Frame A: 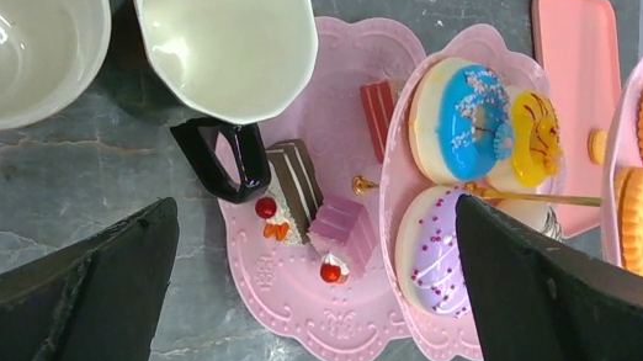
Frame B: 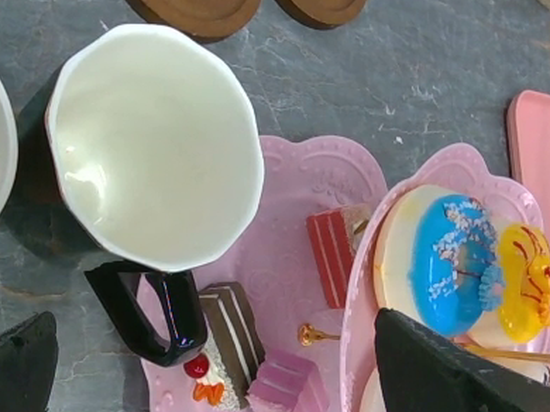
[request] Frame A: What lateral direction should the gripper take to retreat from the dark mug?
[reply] right
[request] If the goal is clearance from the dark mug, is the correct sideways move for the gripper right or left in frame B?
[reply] right
